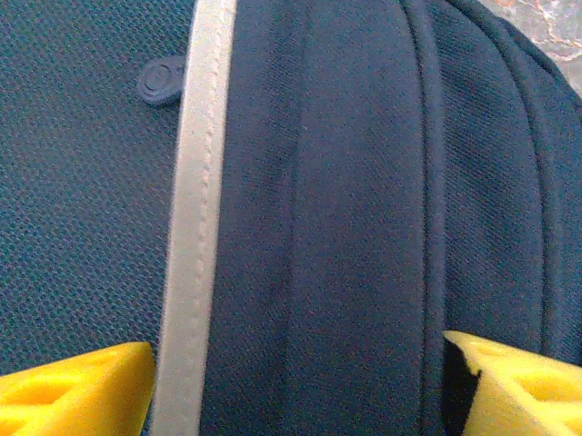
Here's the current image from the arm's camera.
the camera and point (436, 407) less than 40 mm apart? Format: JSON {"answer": false}
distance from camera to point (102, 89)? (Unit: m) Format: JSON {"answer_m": 0.101}
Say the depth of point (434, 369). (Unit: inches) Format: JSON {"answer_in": 3.1}
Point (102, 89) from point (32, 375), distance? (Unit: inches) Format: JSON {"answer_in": 2.9}
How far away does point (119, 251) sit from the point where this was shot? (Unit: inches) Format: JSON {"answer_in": 3.8}
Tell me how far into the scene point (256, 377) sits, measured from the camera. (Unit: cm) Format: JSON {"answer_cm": 7.8}
